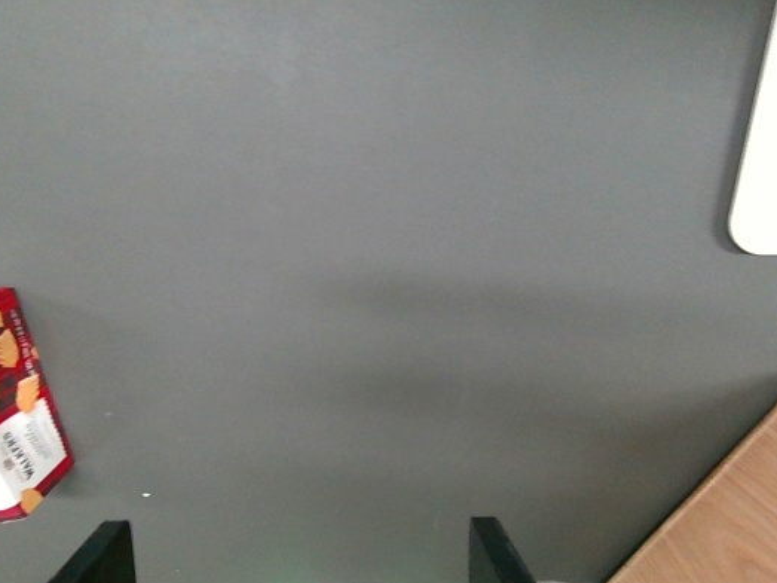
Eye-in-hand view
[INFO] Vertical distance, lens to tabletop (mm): 556
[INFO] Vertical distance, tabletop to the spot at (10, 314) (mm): 16
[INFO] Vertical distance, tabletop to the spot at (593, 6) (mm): 0
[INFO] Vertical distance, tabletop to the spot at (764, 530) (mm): 101
